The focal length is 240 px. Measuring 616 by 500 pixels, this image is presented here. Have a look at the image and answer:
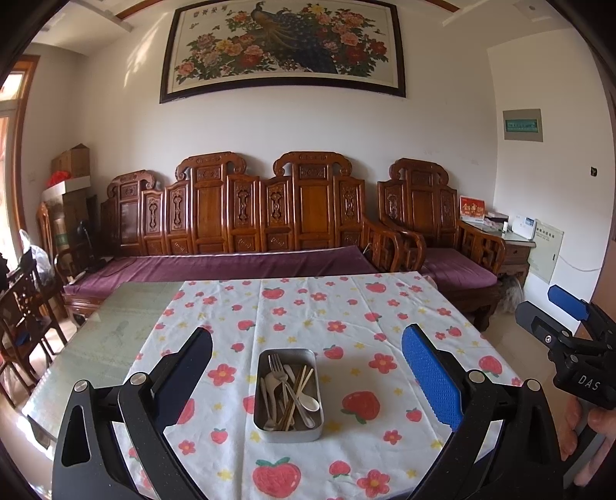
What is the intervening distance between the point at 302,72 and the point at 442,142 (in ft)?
3.89

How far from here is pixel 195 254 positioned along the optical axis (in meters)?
1.51

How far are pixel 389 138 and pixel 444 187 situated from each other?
0.57 metres

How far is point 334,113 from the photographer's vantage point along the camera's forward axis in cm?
138.7

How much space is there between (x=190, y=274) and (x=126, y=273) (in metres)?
0.50

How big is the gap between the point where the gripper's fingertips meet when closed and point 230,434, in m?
0.39

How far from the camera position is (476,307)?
1.15m

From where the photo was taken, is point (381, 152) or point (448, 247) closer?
point (381, 152)

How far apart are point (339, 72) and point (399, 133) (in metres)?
0.62

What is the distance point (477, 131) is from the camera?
1.43m

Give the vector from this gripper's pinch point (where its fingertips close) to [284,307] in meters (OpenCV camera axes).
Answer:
(-0.074, 0.114, 0.621)

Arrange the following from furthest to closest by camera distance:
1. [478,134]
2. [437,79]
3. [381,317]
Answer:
[478,134] > [437,79] > [381,317]

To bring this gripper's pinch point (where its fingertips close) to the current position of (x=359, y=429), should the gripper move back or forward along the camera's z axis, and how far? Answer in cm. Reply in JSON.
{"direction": "forward", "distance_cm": 22.9}

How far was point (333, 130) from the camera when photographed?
1.43 meters

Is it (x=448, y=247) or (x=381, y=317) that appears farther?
(x=448, y=247)

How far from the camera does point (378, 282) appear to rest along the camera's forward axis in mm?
906

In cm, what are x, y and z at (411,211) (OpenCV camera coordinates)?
(75.4, -36.3, 157.3)

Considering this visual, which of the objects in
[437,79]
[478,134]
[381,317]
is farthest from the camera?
[478,134]

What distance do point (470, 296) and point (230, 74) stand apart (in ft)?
6.86

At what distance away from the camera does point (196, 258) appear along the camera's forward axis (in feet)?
4.64

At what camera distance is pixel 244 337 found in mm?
611

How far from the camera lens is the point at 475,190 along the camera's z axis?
1.63 metres

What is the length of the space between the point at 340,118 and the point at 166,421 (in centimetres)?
172.2

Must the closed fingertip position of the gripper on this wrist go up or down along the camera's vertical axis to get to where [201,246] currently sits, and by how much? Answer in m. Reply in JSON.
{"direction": "up", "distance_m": 0.138}

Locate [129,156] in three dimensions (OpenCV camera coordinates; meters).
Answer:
(-1.398, -0.827, 1.324)

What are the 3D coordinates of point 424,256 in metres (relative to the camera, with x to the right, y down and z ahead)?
(0.565, -0.024, 1.049)
